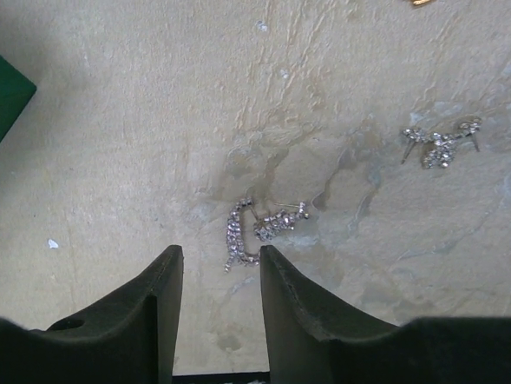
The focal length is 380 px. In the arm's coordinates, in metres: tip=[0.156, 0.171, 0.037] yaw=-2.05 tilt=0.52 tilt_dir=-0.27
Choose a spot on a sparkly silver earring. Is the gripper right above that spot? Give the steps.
Sparkly silver earring: pixel (233, 230)
Going straight down, the gripper lands at: (229, 222)
Offset right in the image ≈ 0.002 m
Offset up in the image ≈ -0.004 m
Image right, in the arm's axes = (cos(yaw), sin(yaw)) = (cos(-2.05), sin(-2.05)) = (-0.461, -0.887)
Image up, in the arm's axes = (-sin(yaw), cos(yaw)) = (0.887, -0.461)
Move = offset right × image right + offset up × image up = 0.002 × (-0.461, -0.887) + (-0.004) × (0.887, -0.461) = (-0.004, 0.000) m
Target = tip + move = (0.156, 0.171) + (-0.004, 0.000) = (0.152, 0.171) m
Length of the move = √((-0.004)² + 0.000²) = 0.004 m
Lined up (within 0.02 m)? 0.004 < 0.02, so yes
